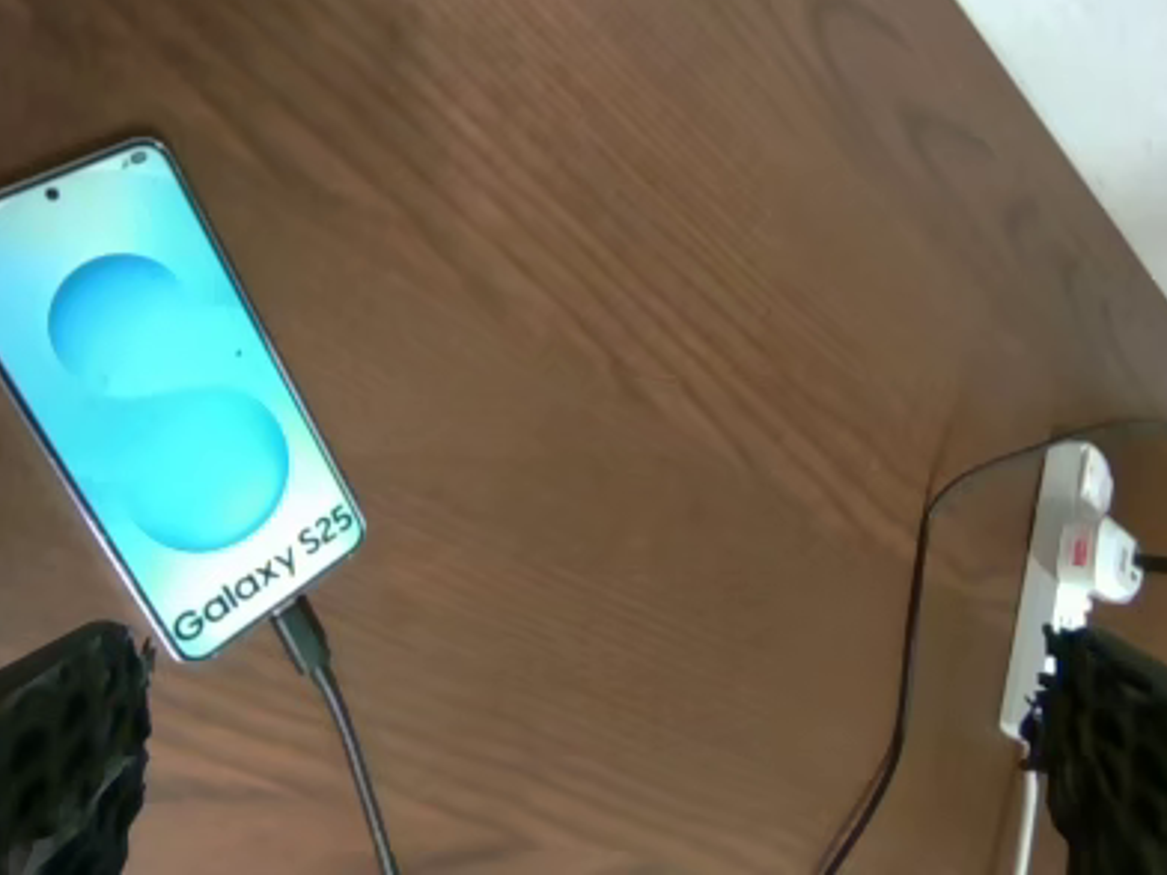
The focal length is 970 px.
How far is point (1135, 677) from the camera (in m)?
0.081
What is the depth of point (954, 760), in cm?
59.2
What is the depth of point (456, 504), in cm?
35.7
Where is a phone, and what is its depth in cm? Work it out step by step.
Location: (81, 266)
Edges: (32, 178), (290, 599)
Apparent size = sqrt((290 - 32)**2 + (599 - 178)**2) = 494 px
Actual size ~ 14.3 cm
Distance = focal length * actual size / apparent size = 970 * 14.3 / 494 = 28.1 cm
